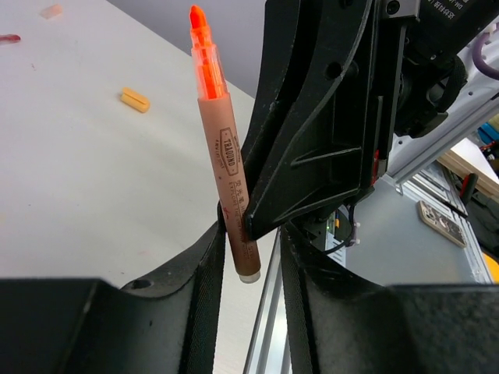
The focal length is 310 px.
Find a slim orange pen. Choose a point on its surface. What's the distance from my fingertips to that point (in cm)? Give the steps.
Where the fingertips would meet: at (250, 226), depth ≈ 14.9 cm
Slim orange pen: at (215, 104), depth ≈ 9.8 cm
Ahead = object depth - fingertip depth = 9.8 - 14.9 = -5.1 cm
Right of the fingertips ≈ -1.1 cm
Down from the fingertips ≈ -4.5 cm
Distance = √(ahead² + right² + down²) = √((-5.1)² + (-1.1)² + (-4.5)²) = 6.9 cm
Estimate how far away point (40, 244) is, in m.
0.296
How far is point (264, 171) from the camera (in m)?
0.126
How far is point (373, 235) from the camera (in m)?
0.597
